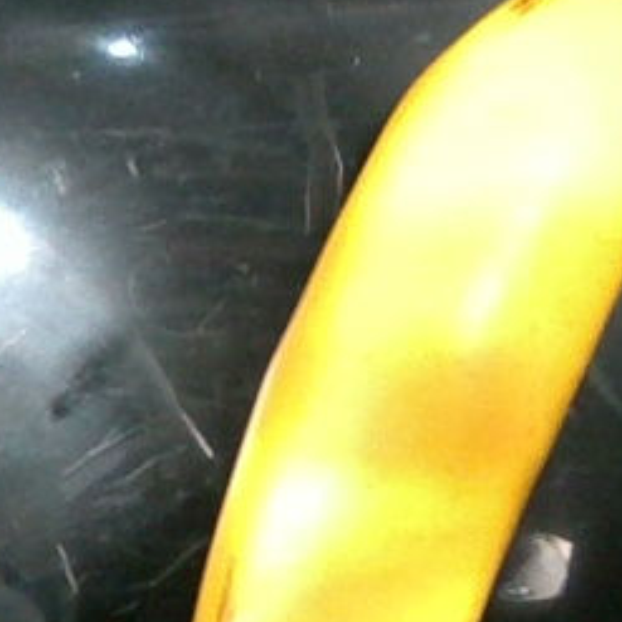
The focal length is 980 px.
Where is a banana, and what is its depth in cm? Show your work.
Position in the image: (472, 270)
Edges: (248, 433), (517, 517)
Span in pixels = sqrt((517 - 248)^2 + (517 - 433)^2) = 282 px
Actual span ≈ 3.6 cm
Distance from the camera = focal length * actual span / span in pixels = 980 * 3.6 / 282 = 12.5 cm
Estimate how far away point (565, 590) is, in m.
0.166
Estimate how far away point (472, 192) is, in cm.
11.6
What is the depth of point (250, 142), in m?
0.152
